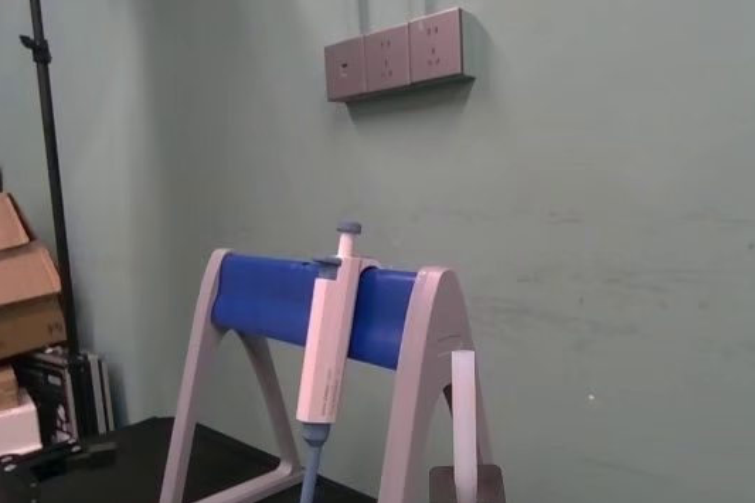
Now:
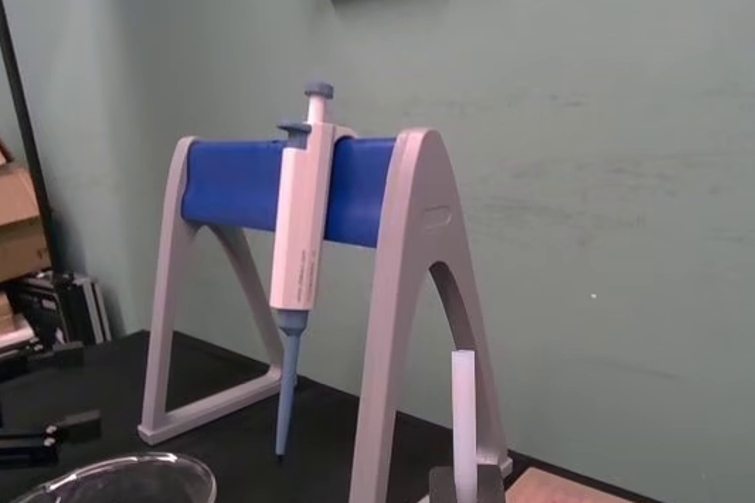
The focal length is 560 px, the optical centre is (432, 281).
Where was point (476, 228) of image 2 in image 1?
[480, 328]
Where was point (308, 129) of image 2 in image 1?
[338, 262]
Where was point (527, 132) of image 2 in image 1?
[528, 242]
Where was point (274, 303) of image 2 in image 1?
[299, 415]
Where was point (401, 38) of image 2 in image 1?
[413, 152]
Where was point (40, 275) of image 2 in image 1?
[48, 350]
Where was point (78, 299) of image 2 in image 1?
[87, 378]
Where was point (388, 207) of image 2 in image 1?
[408, 336]
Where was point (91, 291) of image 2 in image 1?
[97, 368]
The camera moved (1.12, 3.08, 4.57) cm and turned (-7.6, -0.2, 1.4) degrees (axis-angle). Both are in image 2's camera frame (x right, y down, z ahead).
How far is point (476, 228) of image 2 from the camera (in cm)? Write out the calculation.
In image 1: (480, 328)
Lens distortion: small
Corrected for the turn = (480, 328) rotated by (7.6, 0.2, -1.4) degrees = (482, 252)
Disparity in y = 252 - 228 = 24 px
Pixels from centre = 252 - 281 = -29 px
Depth = (focal length · move down - pixels from centre · move ahead) / disparity = (560 · 3.08 - (-29) · 4.57) / 24 = (1724.8 - (-132.53)) / 24 = 1857.33 / 24 = 77.4 cm
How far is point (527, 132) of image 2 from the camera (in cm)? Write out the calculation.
In image 1: (528, 242)
Lens distortion: small
Corrected for the turn = (528, 242) rotated by (7.6, 0.2, -1.4) degrees = (530, 164)
Disparity in y = 164 - 132 = 32 px
Pixels from centre = 164 - 281 = -117 px
Depth = (focal length · move down - pixels from centre · move ahead) / disparity = (560 · 3.08 - (-117) · 4.57) / 32 = (1724.8 - (-534.69)) / 32 = 2259.49 / 32 = 70.6 cm
